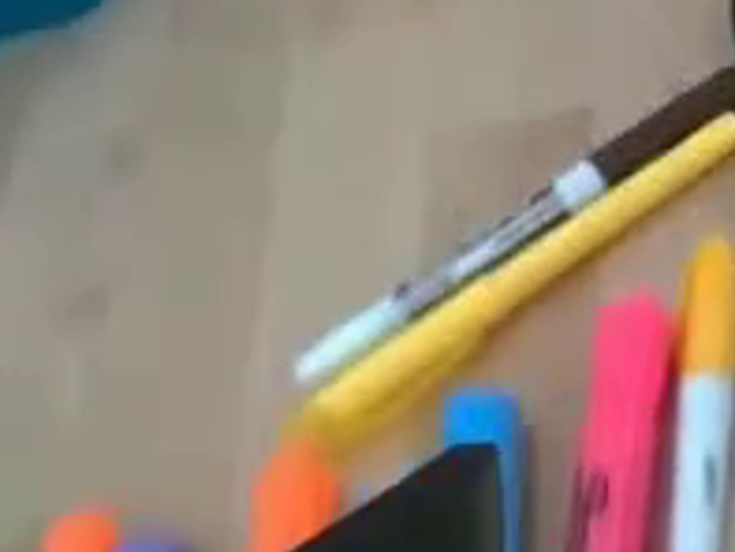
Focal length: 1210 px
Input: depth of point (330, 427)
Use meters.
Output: About 0.296 m.
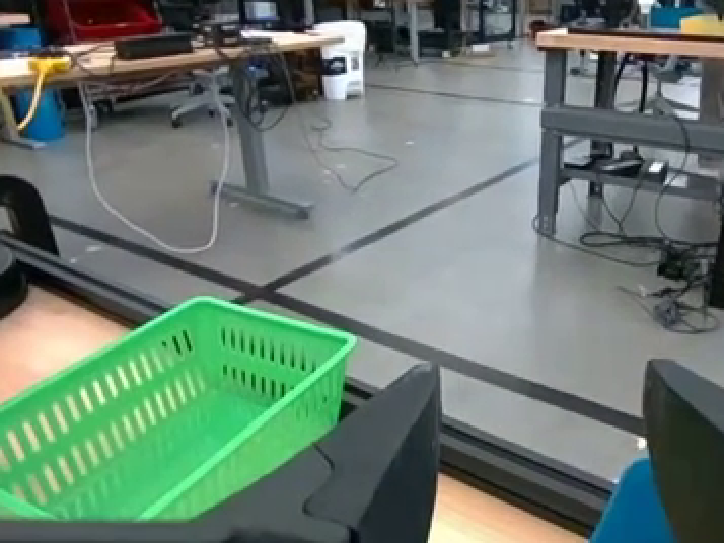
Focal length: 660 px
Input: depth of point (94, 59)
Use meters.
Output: About 2.323 m.
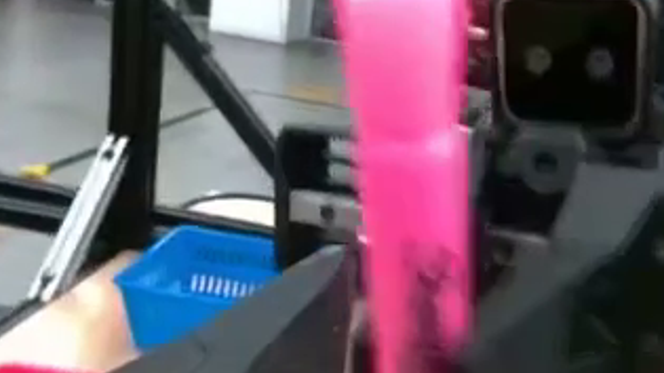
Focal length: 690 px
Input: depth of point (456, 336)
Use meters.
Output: About 0.120 m.
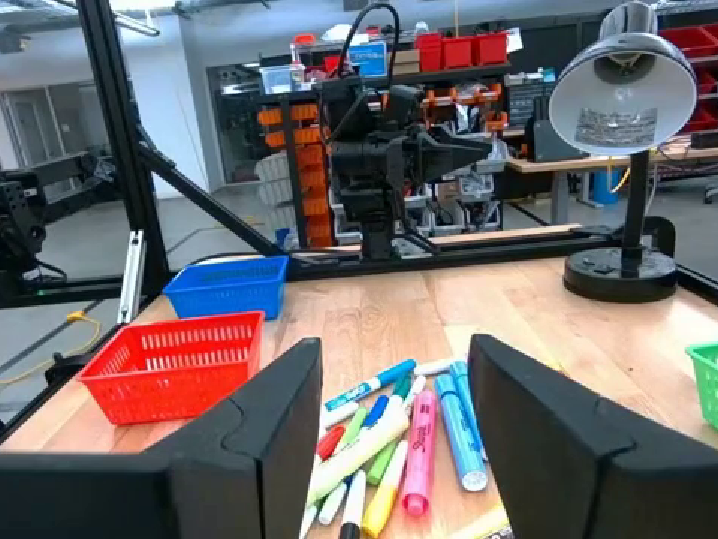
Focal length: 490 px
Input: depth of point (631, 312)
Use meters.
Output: About 0.544 m.
